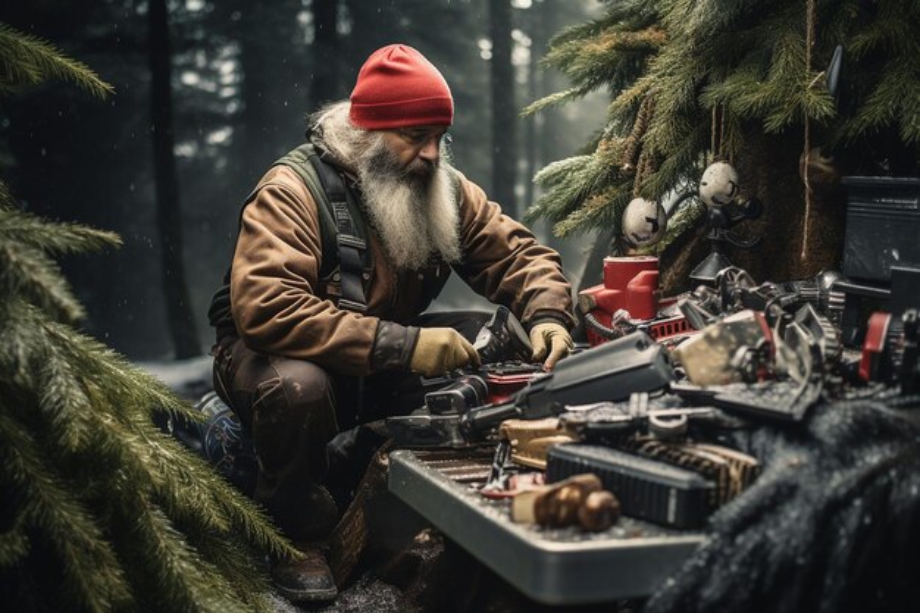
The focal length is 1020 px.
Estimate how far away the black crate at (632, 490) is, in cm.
226.2
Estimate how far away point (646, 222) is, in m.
4.05
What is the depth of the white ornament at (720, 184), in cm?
386.5
